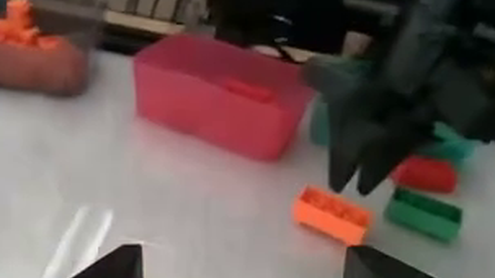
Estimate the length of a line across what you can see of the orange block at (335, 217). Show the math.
Actual size ≈ 6.4 cm
Opposite edges: (296, 199), (366, 231)
Size in pixels = √((366 − 296)² + (231 − 199)²) = 77 px
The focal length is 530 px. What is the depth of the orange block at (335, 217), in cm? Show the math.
Distance from the camera = focal length × actual size / size in pixels = 530 × 6.4 / 77 = 44.1 cm
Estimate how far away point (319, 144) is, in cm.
60.4
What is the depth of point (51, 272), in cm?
39.1
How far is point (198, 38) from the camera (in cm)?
63.7
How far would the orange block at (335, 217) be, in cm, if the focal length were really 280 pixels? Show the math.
Distance from the camera = focal length × actual size / size in pixels = 280 × 6.4 / 77 = 23.3 cm
